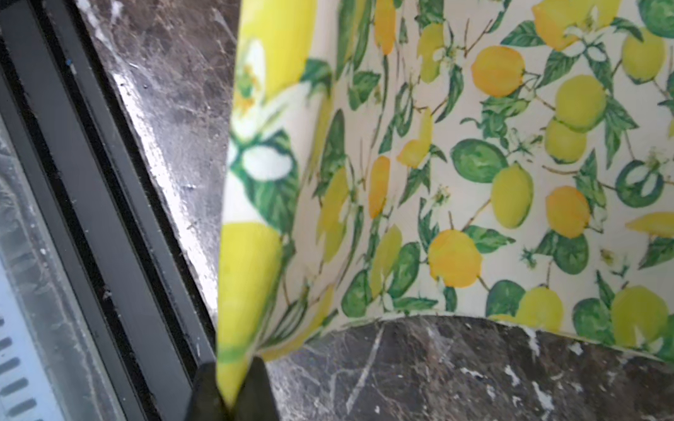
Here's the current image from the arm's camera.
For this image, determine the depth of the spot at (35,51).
18.9 cm

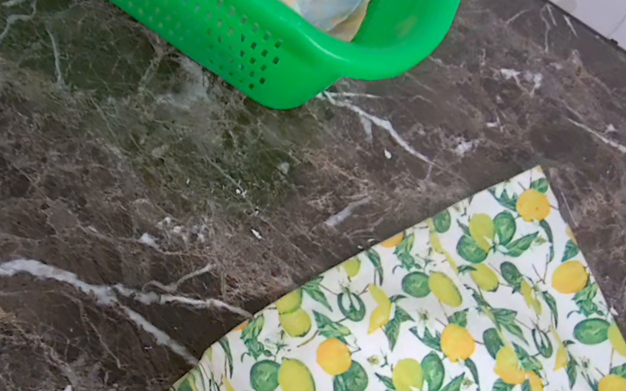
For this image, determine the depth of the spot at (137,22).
32.9 cm

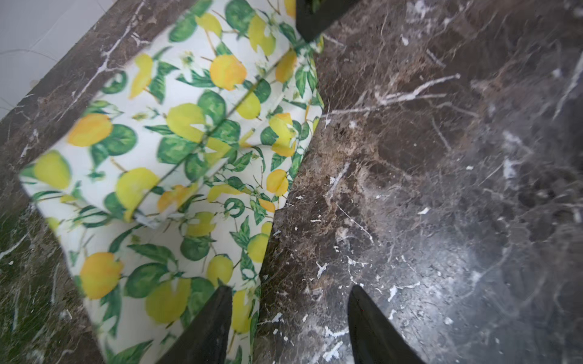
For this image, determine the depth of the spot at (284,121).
17.1 cm

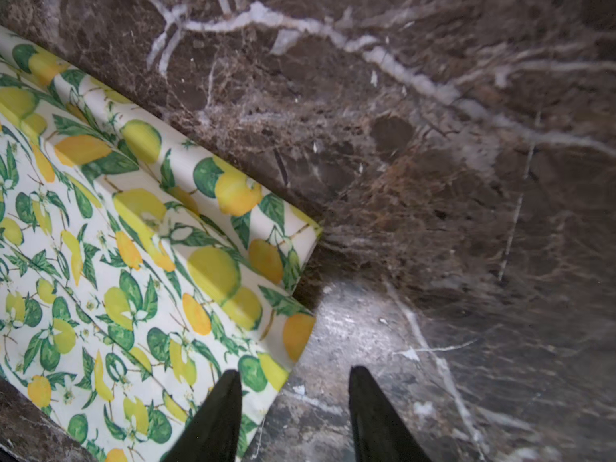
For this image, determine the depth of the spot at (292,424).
15.4 cm

